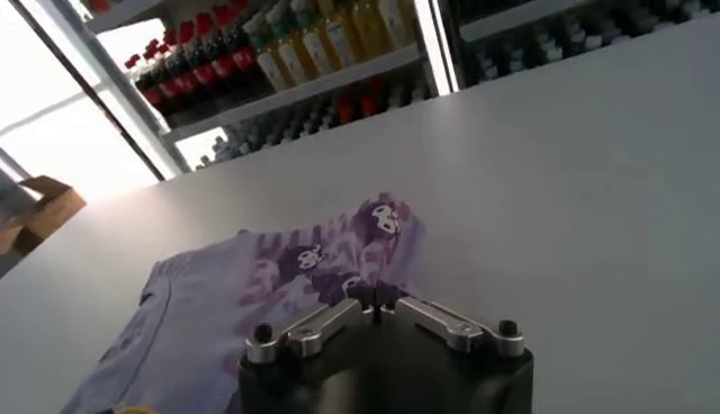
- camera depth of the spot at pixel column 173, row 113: 47.1 inches
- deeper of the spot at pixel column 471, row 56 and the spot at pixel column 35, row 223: the spot at pixel column 35, row 223
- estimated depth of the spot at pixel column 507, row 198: 11.7 inches
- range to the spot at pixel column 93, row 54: 70.9 inches
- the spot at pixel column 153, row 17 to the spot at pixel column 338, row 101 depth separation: 7.4 inches
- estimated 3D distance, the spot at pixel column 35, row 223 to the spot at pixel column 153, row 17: 67.5 inches
